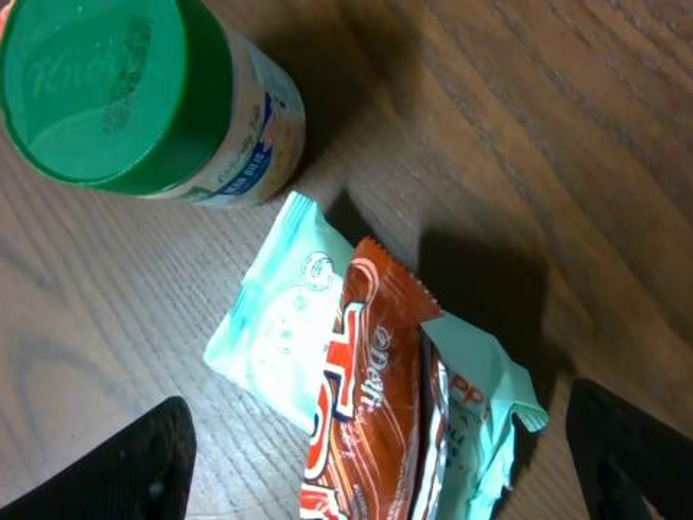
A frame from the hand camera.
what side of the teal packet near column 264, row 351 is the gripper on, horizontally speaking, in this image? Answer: Right
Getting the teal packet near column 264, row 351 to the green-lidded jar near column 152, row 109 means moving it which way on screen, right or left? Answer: Left
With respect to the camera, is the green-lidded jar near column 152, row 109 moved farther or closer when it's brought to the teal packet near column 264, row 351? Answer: Farther
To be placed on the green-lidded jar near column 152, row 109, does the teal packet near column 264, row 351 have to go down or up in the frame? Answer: Up
